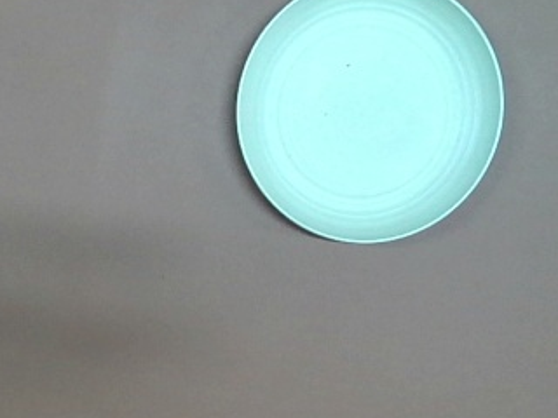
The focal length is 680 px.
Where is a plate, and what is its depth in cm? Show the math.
Position in the image: (368, 103)
Endpoints: (238, 107), (503, 107)
Span in pixels = 503 - 238 = 265 px
Physical span ≈ 22.3 cm
Depth = focal length × physical span / span in pixels = 680 × 22.3 / 265 = 57.2 cm
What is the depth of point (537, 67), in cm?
57.6
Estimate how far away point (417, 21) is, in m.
0.565
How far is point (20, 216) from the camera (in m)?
0.615
